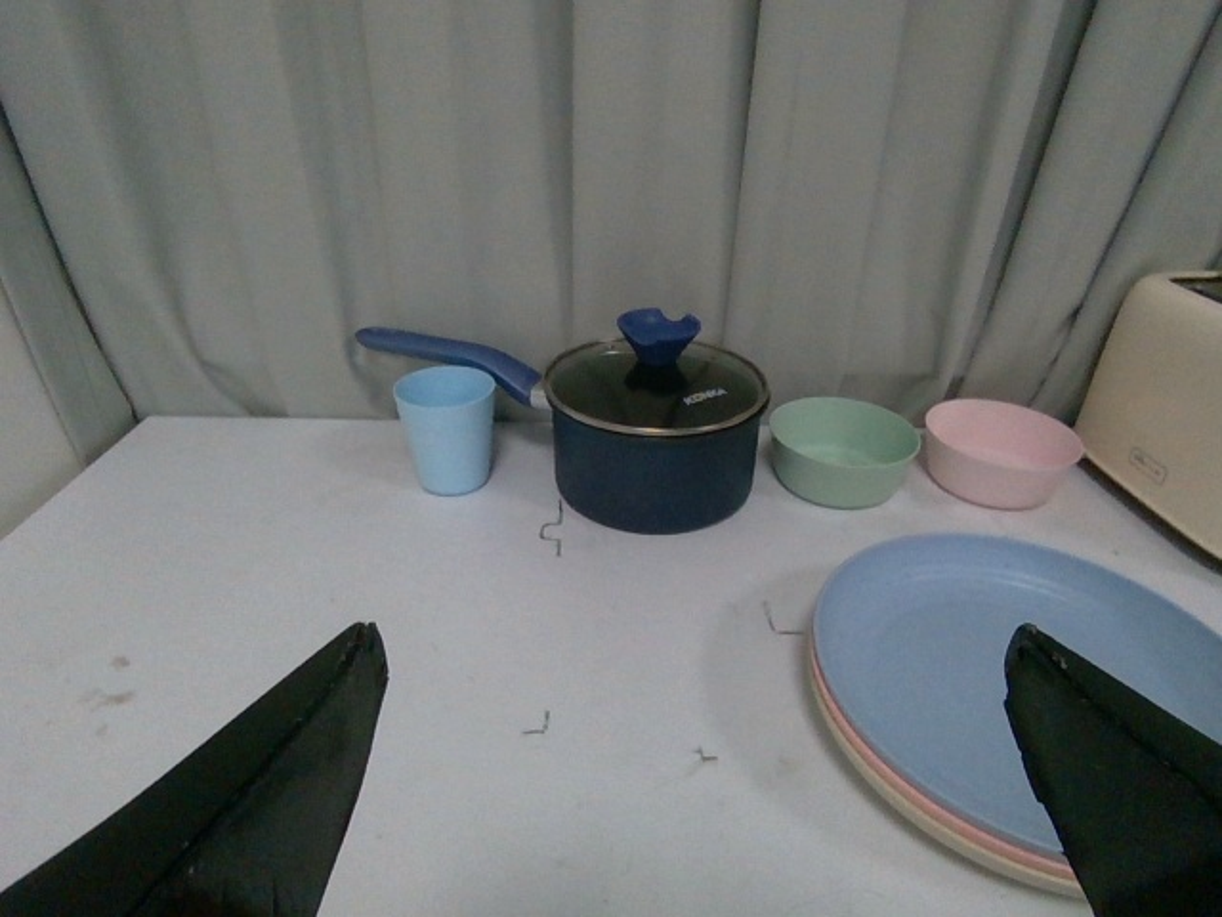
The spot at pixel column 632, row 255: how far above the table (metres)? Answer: The spot at pixel column 632, row 255 is 0.169 m above the table.
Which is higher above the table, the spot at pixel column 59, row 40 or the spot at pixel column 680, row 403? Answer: The one that's higher is the spot at pixel column 59, row 40.
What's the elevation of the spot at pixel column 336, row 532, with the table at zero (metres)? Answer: The spot at pixel column 336, row 532 is 0.000 m above the table.
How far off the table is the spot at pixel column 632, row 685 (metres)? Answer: Relative to the table, the height of the spot at pixel column 632, row 685 is 0.000 m.
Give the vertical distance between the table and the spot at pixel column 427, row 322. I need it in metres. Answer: Measured up from the table, the spot at pixel column 427, row 322 is at 0.110 m.
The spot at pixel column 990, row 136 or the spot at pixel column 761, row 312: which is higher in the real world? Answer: The one that's higher is the spot at pixel column 990, row 136.
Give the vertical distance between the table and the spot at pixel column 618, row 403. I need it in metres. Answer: Relative to the table, the height of the spot at pixel column 618, row 403 is 0.098 m.
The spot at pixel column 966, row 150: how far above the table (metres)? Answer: Measured up from the table, the spot at pixel column 966, row 150 is at 0.249 m.
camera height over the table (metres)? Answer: The lens's height over the table is 0.324 m.
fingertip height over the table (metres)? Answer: The tool tip's height over the table is 0.255 m.
